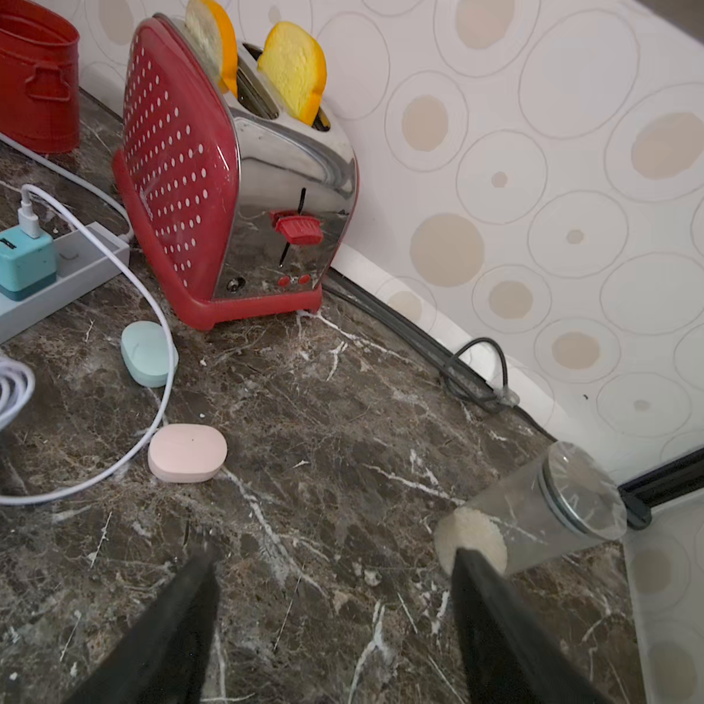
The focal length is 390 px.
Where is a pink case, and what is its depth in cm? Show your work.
Position in the image: (189, 451)
Opposite edges: (147, 453), (227, 453)
Apparent size = 227 − 147 = 80 px
Actual size ≈ 6.0 cm
Distance = focal length × actual size ÷ apparent size = 390 × 6.0 ÷ 80 = 29.2 cm
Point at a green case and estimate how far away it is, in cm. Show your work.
Position in the image: (149, 355)
Opposite edges: (143, 320), (146, 387)
Apparent size = √((146 − 143)² + (387 − 320)²) = 67 px
Actual size ≈ 5.9 cm
Distance = focal length × actual size ÷ apparent size = 390 × 5.9 ÷ 67 = 34.3 cm
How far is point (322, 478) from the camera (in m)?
0.379
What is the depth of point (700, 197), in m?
0.407
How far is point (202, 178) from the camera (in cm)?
32.3
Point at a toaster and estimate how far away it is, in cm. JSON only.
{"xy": [186, 184], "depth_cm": 34.1}
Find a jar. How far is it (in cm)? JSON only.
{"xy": [540, 513], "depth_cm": 29.2}
